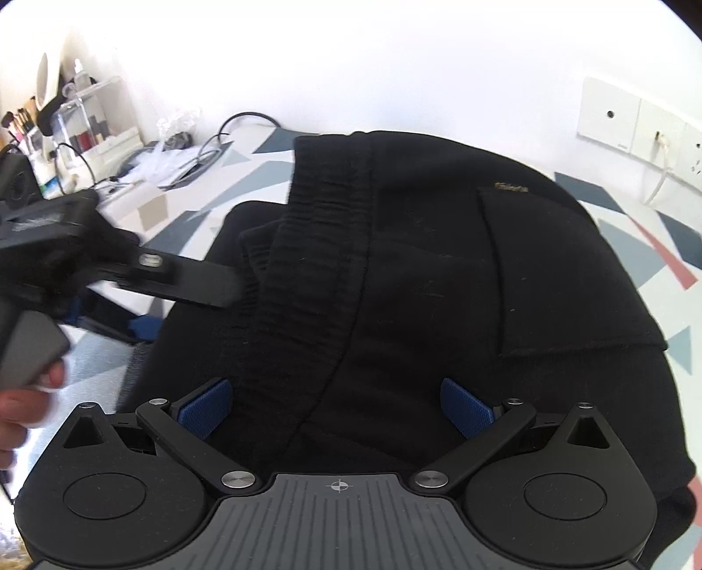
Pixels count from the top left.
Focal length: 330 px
Depth to point <425, 43>, please. Report lengths in cm. Answer in JSON. Answer: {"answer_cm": 31.4}
From the camera, how far is point <141, 260>? Report lengths in cm. Answer in JSON. Answer: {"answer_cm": 11.8}
Is point <130, 96> farther from the camera than point <516, 423>? Answer in JSON. Answer: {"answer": true}
checking depth order, point <315, 308> or point <227, 194> nearer the camera? Answer in JSON. Answer: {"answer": "point <315, 308>"}
